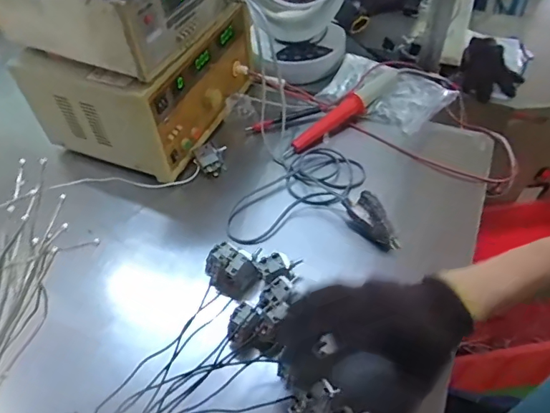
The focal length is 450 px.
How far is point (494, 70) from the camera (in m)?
1.001
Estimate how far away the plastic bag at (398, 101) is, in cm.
83.6
